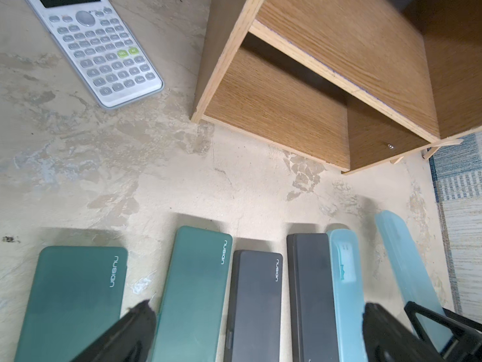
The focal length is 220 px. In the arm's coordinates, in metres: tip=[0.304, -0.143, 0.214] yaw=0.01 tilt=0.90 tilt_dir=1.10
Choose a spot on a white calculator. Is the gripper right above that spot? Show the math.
White calculator: pixel (100, 50)
Where the gripper would land: (180, 282)
Error right in the picture ≈ -0.114 m
Error up in the picture ≈ 0.240 m
Picture right, in the arm's axes = (cos(yaw), sin(yaw)) = (cos(0.01), sin(0.01)) = (1.000, 0.010)
Picture up, in the arm's axes = (-sin(yaw), cos(yaw)) = (-0.010, 1.000)
Move = error right · picture right + error up · picture up = -0.114 · (1.000, 0.010) + 0.240 · (-0.010, 1.000) = (-0.116, 0.239) m
New position = tip + move = (0.304, -0.143) + (-0.116, 0.239) = (0.188, 0.096) m
Distance to move = √((-0.116)² + 0.239²) = 0.266 m
Lined up (within 0.02 m)? 0.266 ≥ 0.02, so no
